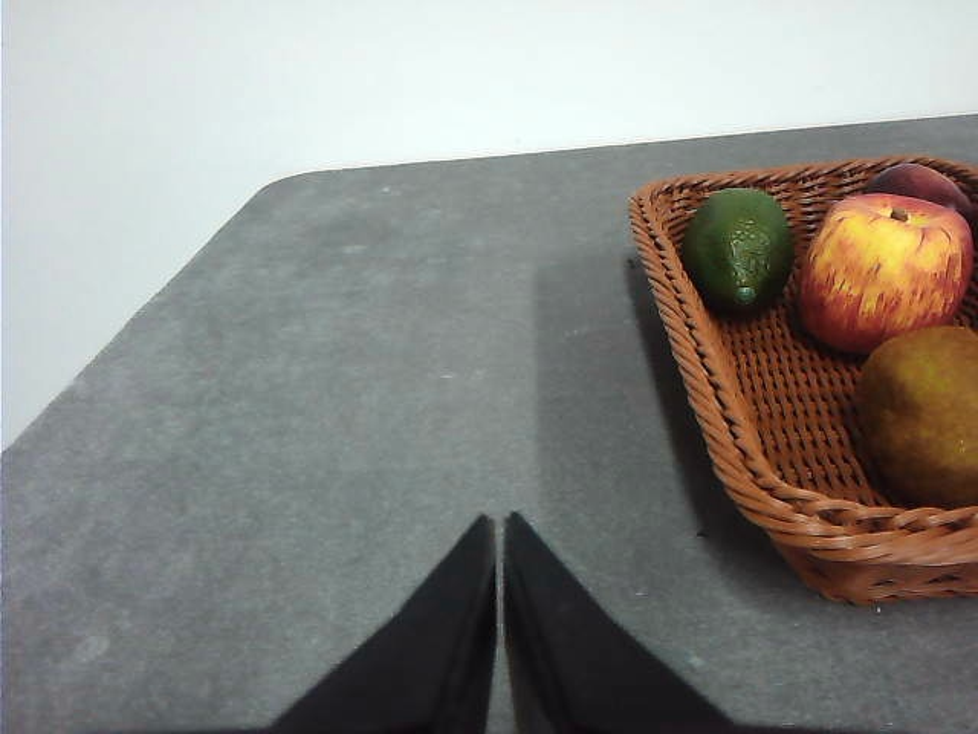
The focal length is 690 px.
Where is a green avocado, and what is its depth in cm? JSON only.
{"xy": [738, 251], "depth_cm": 34.7}
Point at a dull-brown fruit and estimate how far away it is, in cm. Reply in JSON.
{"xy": [922, 415], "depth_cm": 24.1}
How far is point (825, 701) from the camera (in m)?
0.208
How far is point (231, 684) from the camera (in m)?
0.232
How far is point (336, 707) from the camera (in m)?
0.070
